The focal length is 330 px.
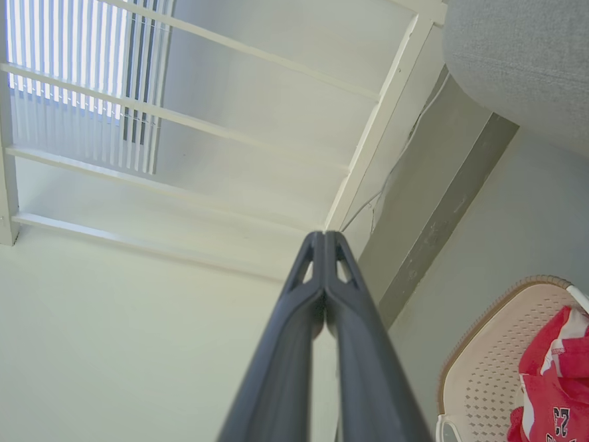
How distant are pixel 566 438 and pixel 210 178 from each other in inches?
39.28

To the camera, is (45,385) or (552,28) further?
(45,385)

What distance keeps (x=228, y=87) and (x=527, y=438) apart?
3.249 ft

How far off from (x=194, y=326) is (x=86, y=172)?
1.652 feet

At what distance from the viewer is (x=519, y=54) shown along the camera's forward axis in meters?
0.241

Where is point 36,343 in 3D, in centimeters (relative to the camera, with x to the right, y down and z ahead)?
(-66.6, 31.6, 86.1)

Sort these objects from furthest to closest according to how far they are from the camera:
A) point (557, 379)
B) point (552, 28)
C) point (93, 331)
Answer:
point (93, 331) → point (557, 379) → point (552, 28)

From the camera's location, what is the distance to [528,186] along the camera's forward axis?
56.8 centimetres

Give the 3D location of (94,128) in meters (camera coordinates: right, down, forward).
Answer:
(-0.550, -0.255, 0.914)

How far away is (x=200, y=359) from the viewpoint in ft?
3.088

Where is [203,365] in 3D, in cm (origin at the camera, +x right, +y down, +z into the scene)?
(-25.5, 40.9, 93.9)

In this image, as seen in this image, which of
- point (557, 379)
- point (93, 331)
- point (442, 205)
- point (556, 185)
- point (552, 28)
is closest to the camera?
point (552, 28)

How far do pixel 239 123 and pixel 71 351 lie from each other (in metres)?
0.769

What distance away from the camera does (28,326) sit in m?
0.867

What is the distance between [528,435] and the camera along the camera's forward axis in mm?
400

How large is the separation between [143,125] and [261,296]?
0.599m

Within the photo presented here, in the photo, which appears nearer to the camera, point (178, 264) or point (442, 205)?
point (442, 205)

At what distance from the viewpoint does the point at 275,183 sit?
1090mm

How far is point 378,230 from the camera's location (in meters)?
1.000

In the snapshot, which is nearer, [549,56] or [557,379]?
[549,56]

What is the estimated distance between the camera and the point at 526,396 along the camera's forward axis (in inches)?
16.07

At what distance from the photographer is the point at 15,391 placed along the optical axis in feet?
2.701

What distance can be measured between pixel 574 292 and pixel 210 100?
931 millimetres
